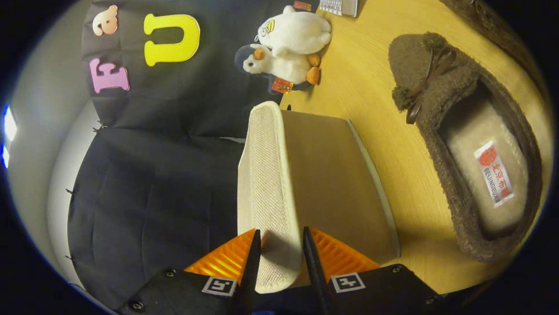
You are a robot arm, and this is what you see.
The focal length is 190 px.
Give me the difference in range between pixel (x=137, y=208) and the box seen at (x=332, y=183), the first being farther. (in inches)
Answer:
19 inches
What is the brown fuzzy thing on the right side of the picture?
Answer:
It is a soft slipper-style shoe with a bow on the front.
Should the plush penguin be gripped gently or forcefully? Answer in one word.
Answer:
Gently
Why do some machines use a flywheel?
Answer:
A flywheel stores rotational energy and helps keep a machine's speed steady.
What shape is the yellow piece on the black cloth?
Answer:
Like the letter U
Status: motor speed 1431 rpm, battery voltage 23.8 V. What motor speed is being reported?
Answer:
1431 rpm
